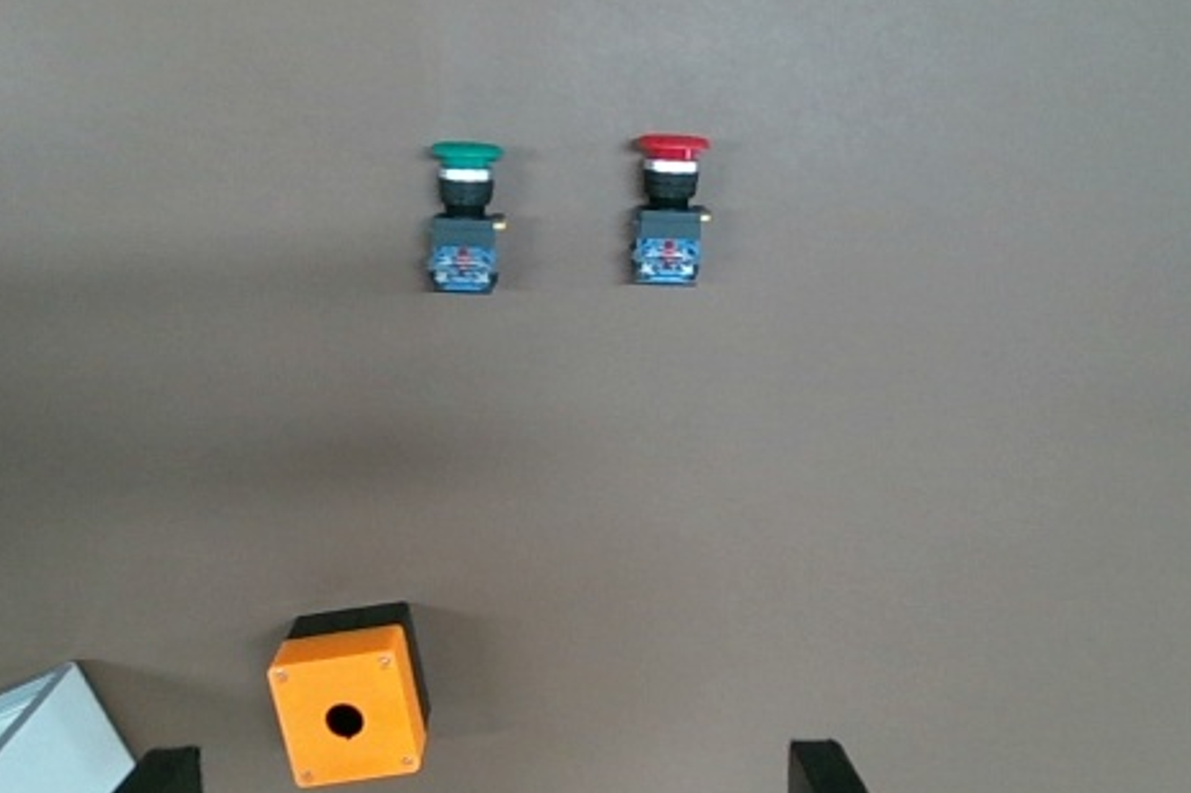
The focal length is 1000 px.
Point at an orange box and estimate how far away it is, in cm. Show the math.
Position in the image: (347, 689)
Opposite edges: (336, 611), (361, 779)
Span in the image = √((361 - 336)² + (779 - 611)²) = 170 px
Physical span ≈ 9.8 cm
Depth = focal length · physical span / span in the image = 1000 · 9.8 / 170 = 57.6 cm
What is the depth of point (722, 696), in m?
0.63
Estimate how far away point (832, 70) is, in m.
0.54
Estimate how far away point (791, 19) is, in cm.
52.9
